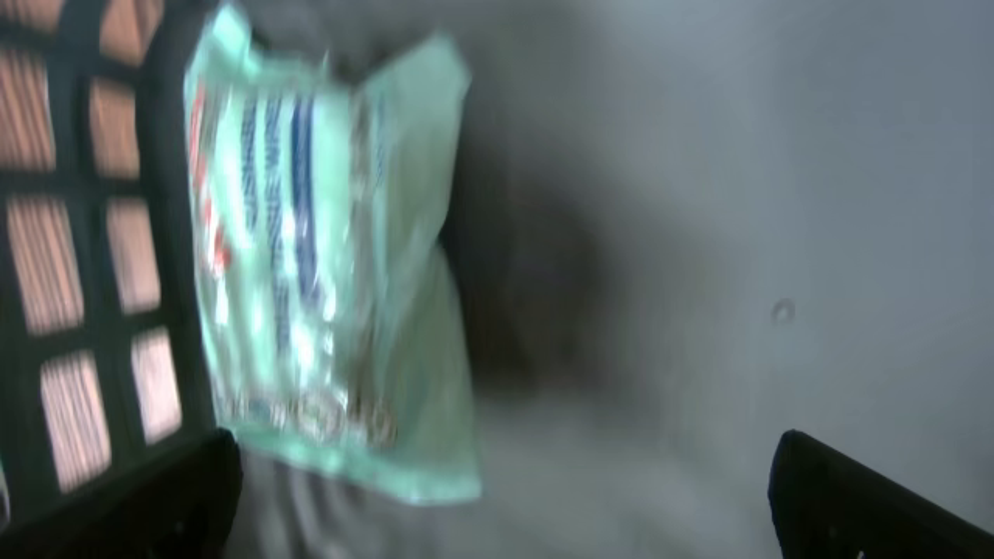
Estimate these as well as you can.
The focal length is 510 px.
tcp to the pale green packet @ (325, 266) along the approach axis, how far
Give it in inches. 1.4 inches
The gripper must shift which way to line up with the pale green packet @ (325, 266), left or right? left
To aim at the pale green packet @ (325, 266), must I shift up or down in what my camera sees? up
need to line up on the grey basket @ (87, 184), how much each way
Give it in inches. left: 3.9 inches, up: 1.6 inches
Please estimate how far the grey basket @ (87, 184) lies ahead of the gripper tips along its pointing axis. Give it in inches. 1.9 inches
